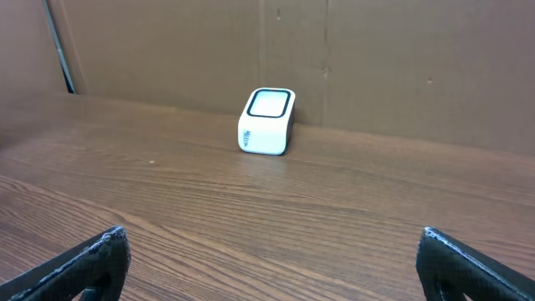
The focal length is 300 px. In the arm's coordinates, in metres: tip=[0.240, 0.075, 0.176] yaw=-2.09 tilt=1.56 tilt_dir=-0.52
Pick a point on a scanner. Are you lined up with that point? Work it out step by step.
Scanner: pixel (267, 121)
Where the gripper would land if lowered straight down: below the image
Error right in the image ≈ -0.012 m
Error up in the image ≈ 0.412 m
Image right, in the arm's axes = (cos(yaw), sin(yaw)) = (cos(-2.09), sin(-2.09)) = (-0.496, -0.868)
Image up, in the arm's axes = (-sin(yaw), cos(yaw)) = (0.868, -0.496)
Move = error right * image right + error up * image up = -0.012 * (-0.496, -0.868) + 0.412 * (0.868, -0.496) = (0.364, -0.194) m
Goal = tip + move = (0.240, 0.075) + (0.364, -0.194) = (0.604, -0.119) m
Distance to move = sqrt(0.364^2 + (-0.194)^2) = 0.412 m
Lined up (within 0.02 m)? 0.412 >= 0.02, so no
